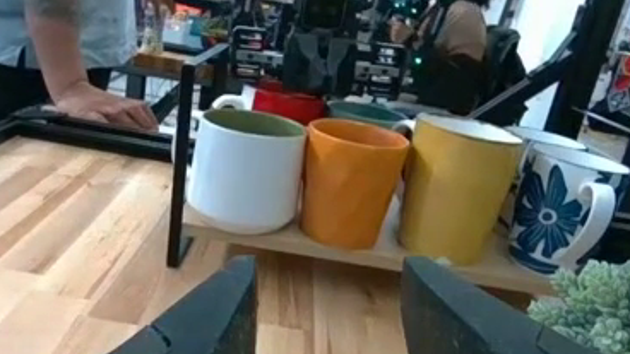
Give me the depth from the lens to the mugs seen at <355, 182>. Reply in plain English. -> The mugs seen at <355, 182> sits 462 millimeters from the camera.
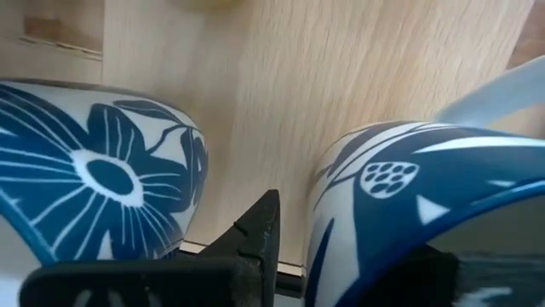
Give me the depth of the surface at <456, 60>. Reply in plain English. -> The surface at <456, 60> sits 130 millimeters from the camera.
